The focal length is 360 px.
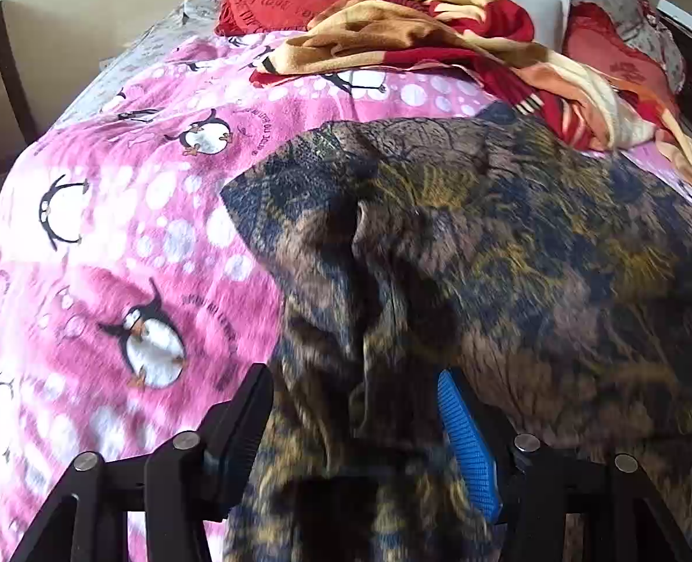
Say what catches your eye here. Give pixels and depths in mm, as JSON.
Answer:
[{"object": "pink penguin blanket", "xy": [115, 211], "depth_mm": 179}]

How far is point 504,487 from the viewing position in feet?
0.204

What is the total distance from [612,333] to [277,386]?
6.97 inches

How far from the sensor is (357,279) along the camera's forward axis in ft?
0.474

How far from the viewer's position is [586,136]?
0.241 meters

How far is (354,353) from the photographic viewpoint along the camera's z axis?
13.7cm

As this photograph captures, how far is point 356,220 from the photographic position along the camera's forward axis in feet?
0.489

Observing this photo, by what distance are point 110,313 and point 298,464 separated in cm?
12.3

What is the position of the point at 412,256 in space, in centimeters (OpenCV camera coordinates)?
(3.0, -1.1, 16.1)

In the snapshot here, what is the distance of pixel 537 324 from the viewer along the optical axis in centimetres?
16.1

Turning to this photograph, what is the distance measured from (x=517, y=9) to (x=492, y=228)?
9.86 inches

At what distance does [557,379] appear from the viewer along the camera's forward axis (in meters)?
0.152

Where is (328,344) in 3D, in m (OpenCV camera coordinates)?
(-0.007, 0.025, 0.141)

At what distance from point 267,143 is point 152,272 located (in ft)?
0.331

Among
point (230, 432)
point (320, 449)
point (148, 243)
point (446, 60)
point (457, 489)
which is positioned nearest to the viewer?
point (230, 432)

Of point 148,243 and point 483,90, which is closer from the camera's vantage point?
point 148,243

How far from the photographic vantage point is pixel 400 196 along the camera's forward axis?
0.157 m

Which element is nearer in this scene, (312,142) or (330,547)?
(330,547)
